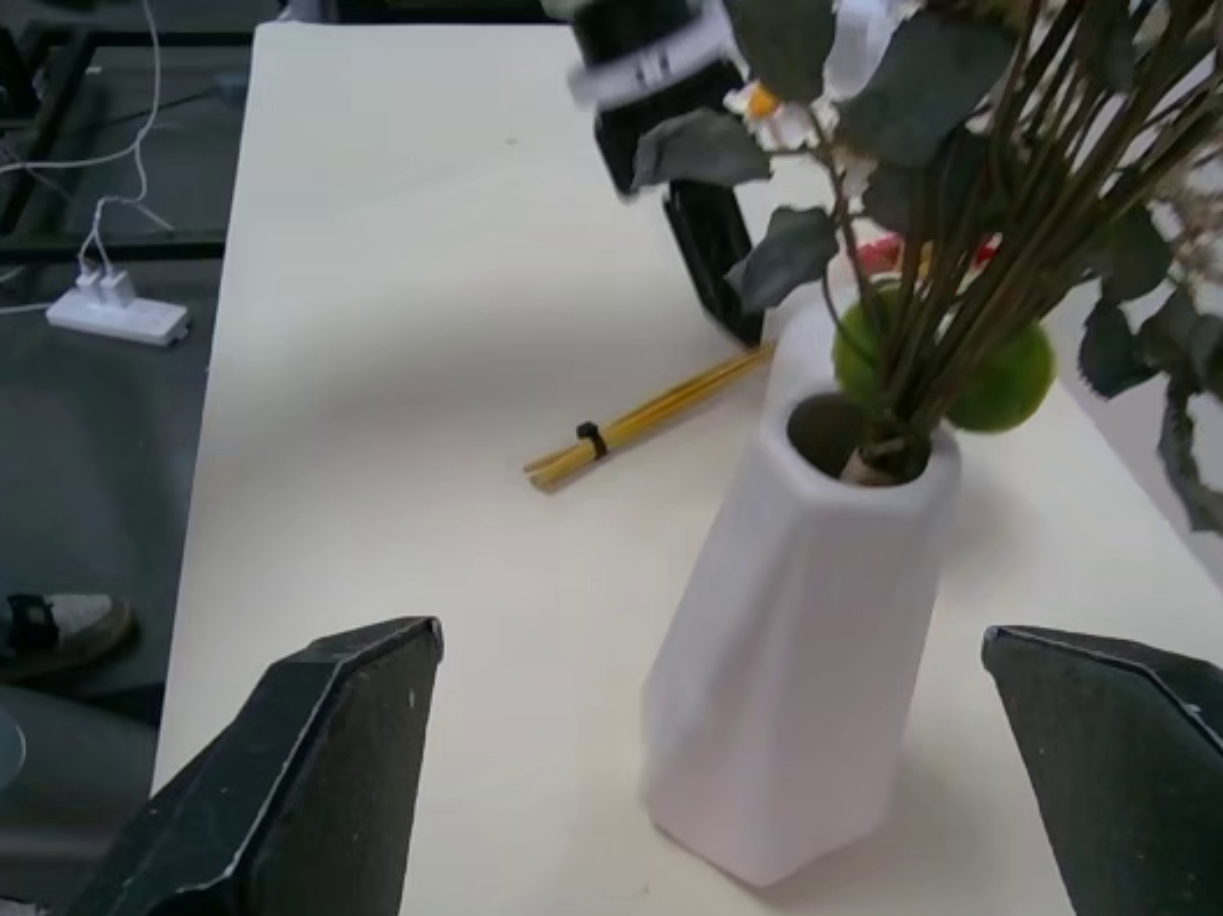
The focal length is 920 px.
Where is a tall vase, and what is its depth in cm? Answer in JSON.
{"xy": [780, 684], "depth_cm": 21.6}
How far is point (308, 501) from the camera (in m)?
0.362
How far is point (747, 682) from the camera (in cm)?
22.1
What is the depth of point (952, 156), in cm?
14.8
